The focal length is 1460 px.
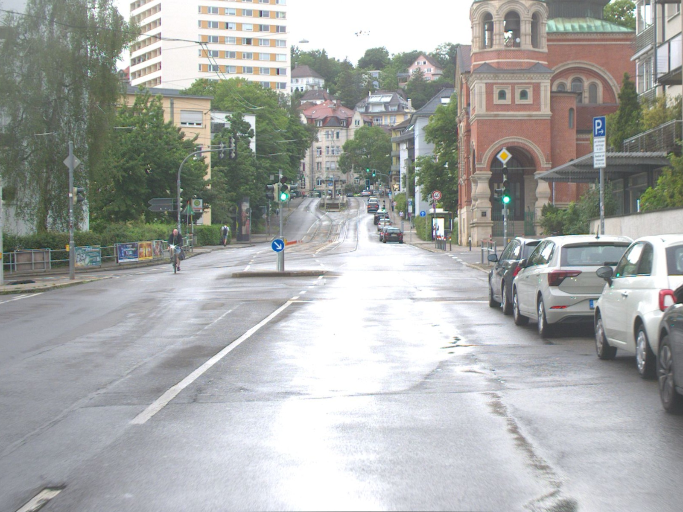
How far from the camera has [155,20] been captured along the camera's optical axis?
235ft

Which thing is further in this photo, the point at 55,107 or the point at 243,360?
the point at 55,107

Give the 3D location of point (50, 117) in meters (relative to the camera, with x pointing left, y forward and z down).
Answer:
(13.40, 67.55, -6.35)

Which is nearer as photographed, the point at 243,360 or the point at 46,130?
the point at 243,360

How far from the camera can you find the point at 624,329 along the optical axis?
652 inches

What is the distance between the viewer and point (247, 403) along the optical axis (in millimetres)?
13897

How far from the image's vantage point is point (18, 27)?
75.6 meters

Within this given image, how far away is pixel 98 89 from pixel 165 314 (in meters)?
43.2

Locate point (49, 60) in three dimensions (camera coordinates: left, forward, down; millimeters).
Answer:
(13593, 68295, -9066)

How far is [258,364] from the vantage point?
1788 centimetres

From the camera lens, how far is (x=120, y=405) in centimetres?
1390

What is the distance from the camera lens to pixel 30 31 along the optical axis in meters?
71.4

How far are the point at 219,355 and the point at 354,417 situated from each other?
634 centimetres

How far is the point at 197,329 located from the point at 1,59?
162 feet

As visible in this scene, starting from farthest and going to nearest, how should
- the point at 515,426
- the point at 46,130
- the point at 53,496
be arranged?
the point at 46,130, the point at 515,426, the point at 53,496

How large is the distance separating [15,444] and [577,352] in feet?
33.4

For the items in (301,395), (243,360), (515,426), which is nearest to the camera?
(515,426)

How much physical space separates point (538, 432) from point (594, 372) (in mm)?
4933

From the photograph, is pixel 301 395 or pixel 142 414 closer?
pixel 142 414

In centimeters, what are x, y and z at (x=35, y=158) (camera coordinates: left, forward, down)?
(1438, 6888, -453)

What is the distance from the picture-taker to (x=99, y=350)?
20135 millimetres

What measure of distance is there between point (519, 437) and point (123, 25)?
60409mm

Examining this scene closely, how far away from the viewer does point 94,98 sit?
6998 centimetres
